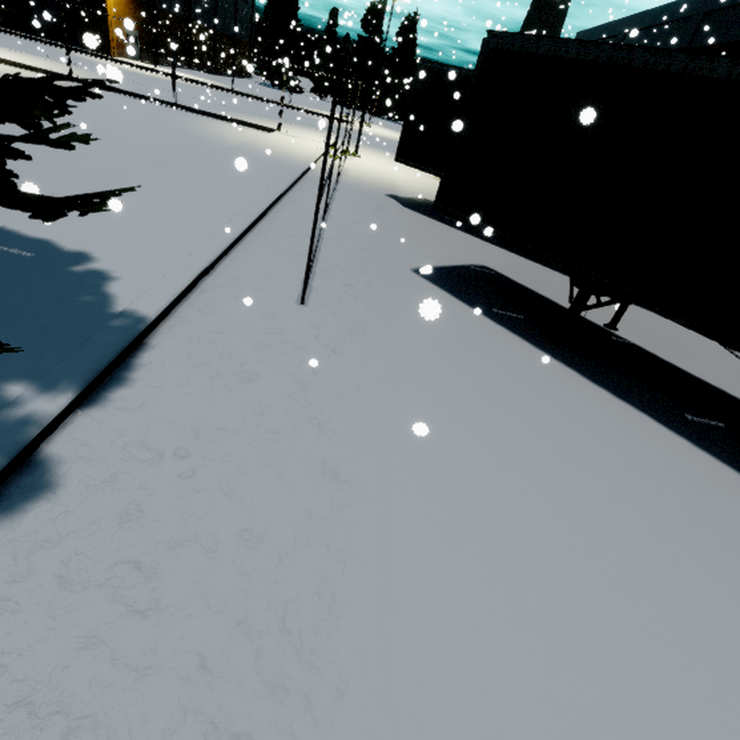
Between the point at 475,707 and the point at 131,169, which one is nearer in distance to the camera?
the point at 475,707

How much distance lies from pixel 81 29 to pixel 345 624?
5589 centimetres

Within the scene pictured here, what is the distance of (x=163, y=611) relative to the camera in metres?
2.52

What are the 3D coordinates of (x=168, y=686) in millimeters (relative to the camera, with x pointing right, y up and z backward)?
(-1090, -1711, -2226)

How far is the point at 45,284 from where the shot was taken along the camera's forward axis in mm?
4987

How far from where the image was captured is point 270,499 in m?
3.39

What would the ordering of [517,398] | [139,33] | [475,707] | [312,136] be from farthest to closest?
[139,33] → [312,136] → [517,398] → [475,707]

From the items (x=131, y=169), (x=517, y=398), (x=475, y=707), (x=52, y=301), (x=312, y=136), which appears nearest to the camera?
(x=475, y=707)

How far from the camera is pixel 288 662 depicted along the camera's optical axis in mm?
2491

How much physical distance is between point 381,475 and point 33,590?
2.67m

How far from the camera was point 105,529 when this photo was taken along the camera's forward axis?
2.86 m

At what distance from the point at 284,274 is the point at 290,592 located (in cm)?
552

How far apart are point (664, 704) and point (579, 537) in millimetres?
1320

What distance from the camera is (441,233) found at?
42.5 feet

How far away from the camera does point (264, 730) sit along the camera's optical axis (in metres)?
2.18

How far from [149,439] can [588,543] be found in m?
4.07

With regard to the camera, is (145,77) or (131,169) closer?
(131,169)

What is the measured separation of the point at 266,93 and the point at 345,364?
55.6 metres

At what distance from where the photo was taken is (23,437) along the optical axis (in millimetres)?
3105

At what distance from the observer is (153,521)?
9.81 feet

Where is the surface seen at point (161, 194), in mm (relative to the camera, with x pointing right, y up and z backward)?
(-4356, 3645, -8902)

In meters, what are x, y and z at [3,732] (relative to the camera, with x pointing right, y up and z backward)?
(-1.74, -1.72, -1.93)

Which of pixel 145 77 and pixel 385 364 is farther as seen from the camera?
pixel 145 77
